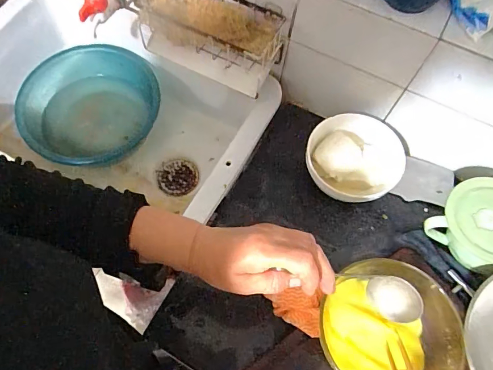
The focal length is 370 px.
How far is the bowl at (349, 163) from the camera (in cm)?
63.7
